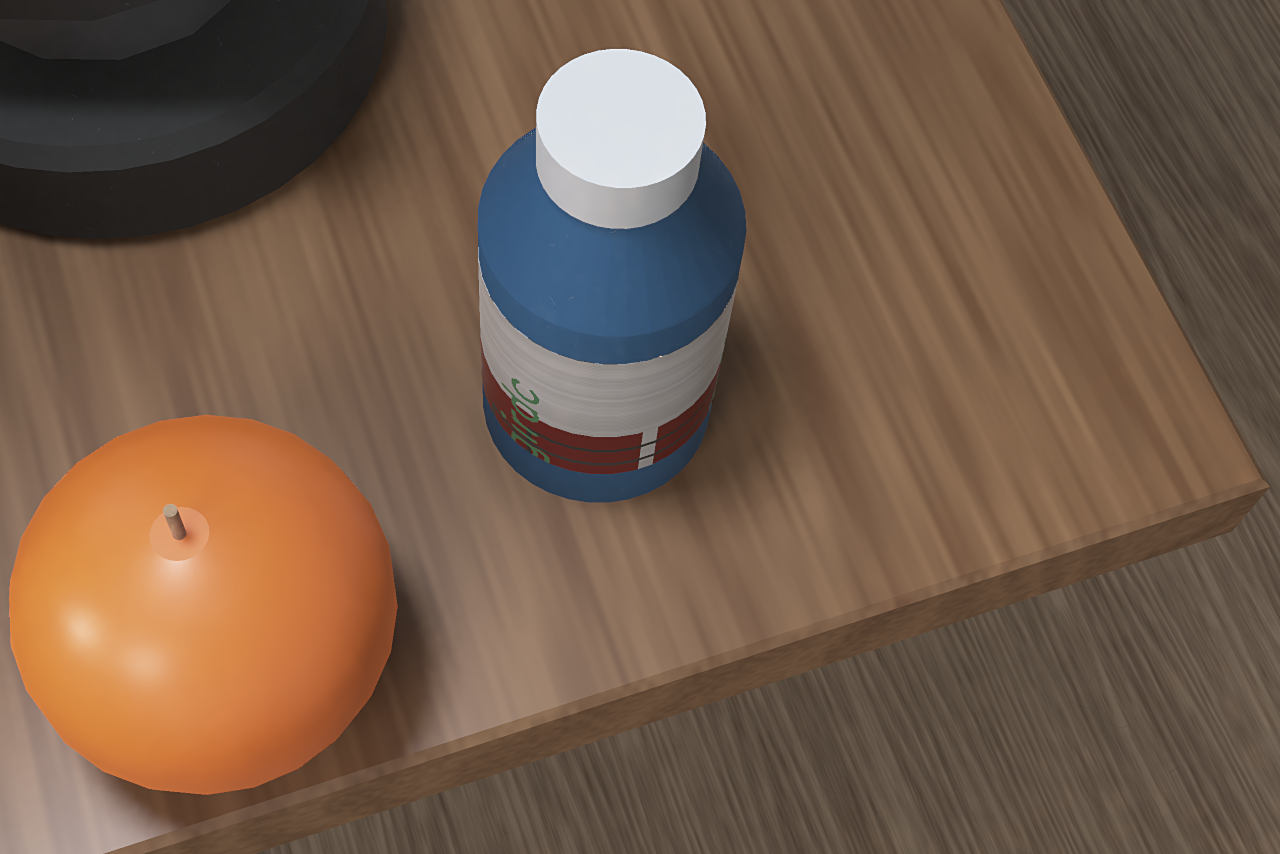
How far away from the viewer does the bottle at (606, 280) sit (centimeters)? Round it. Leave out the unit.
34
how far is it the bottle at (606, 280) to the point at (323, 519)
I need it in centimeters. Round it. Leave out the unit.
7
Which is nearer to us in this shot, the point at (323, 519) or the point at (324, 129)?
point at (323, 519)
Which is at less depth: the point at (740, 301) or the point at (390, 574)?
point at (390, 574)
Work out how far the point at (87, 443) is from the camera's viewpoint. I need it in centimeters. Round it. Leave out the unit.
41
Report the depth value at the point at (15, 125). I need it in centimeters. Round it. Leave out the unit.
41
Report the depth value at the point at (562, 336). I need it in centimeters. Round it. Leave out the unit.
35
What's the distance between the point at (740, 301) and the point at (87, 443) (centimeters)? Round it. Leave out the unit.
15
